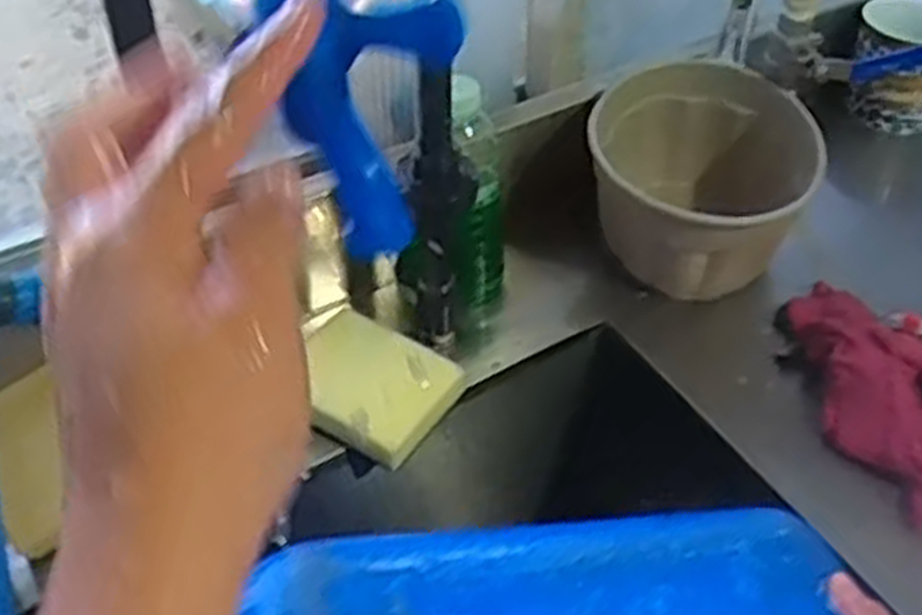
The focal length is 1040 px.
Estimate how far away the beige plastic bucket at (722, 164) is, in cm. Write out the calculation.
Endpoints: (707, 58), (707, 300)
Real span ≈ 18.2 cm
Span in the image = 300 − 58 = 242 px
Depth = focal length × real span / span in the image = 1040 × 18.2 / 242 = 78.2 cm
